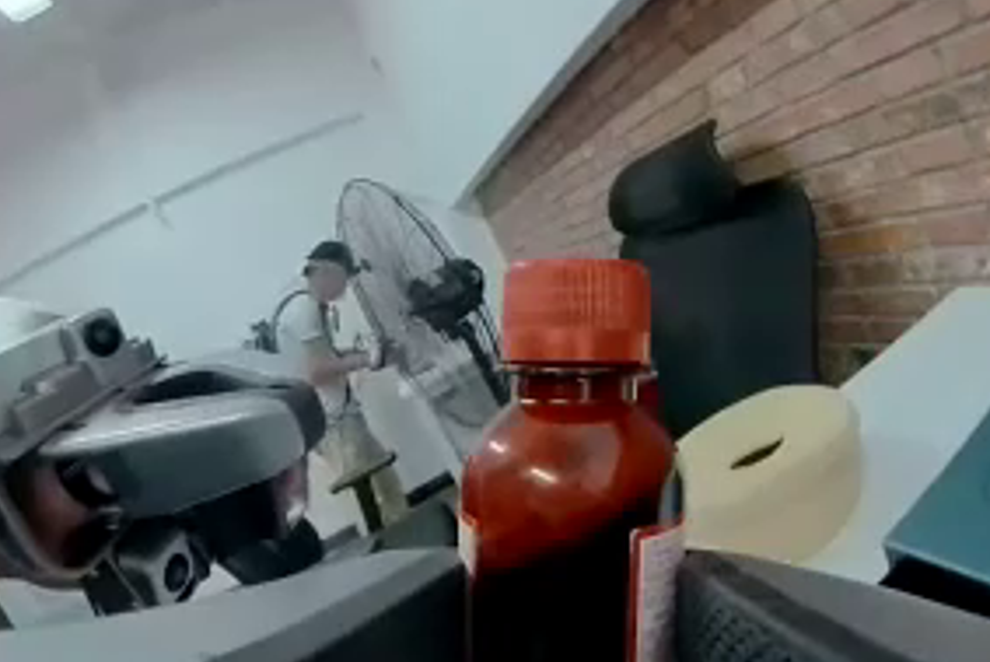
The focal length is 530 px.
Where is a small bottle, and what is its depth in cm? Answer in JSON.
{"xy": [568, 544], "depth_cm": 8.6}
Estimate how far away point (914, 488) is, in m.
0.438
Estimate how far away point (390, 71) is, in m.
2.769
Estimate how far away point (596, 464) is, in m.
0.089
